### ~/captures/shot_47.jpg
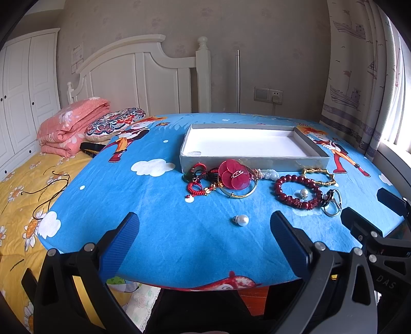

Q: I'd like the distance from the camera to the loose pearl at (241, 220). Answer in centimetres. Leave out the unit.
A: 17.3
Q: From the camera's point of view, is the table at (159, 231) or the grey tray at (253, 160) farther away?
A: grey tray
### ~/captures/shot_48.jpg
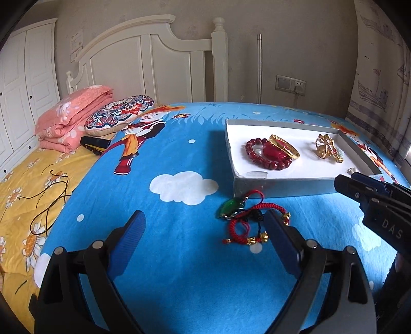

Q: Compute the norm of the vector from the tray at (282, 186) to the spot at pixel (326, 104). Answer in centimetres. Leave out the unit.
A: 88.0
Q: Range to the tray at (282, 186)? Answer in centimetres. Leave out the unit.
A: 16.3
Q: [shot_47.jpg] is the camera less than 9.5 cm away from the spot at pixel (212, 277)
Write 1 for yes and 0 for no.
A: 0
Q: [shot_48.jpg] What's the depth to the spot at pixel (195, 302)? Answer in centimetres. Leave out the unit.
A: 9.5
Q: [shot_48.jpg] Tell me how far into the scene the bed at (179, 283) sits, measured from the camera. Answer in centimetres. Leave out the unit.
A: 10.8
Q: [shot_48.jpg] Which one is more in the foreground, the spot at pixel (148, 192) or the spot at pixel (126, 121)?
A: spot at pixel (148, 192)
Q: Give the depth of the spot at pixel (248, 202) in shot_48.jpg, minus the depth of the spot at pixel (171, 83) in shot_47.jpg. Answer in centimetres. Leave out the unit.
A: -70.5
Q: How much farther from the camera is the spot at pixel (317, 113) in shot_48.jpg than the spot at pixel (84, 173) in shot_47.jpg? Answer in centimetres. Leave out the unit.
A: 18.8
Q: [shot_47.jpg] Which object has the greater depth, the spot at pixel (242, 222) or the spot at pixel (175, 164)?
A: spot at pixel (175, 164)
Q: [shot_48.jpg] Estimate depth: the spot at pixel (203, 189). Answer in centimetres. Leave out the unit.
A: 19.6
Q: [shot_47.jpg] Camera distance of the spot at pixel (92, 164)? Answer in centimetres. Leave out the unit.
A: 30.7
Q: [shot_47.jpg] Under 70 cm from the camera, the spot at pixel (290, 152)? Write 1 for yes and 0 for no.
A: 1
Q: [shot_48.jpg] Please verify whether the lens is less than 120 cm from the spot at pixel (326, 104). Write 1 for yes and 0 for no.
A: 1
